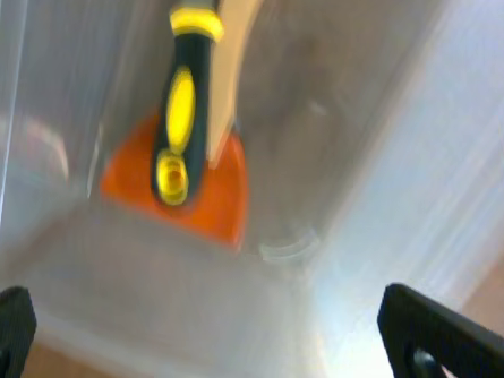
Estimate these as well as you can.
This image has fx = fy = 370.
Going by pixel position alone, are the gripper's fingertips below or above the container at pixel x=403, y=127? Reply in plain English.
In the image, the gripper's fingertips are below the container at pixel x=403, y=127.

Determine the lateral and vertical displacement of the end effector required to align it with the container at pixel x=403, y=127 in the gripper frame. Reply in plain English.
Before approaching the container at pixel x=403, y=127, the arm must first move 0.112 m to the right and 0.004 m up.

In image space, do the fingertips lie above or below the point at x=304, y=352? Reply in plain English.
In the frame, the fingertips are above the point at x=304, y=352.

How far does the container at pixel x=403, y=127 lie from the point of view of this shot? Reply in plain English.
Relative to the camera, the container at pixel x=403, y=127 sits at a depth of 0.210 m.

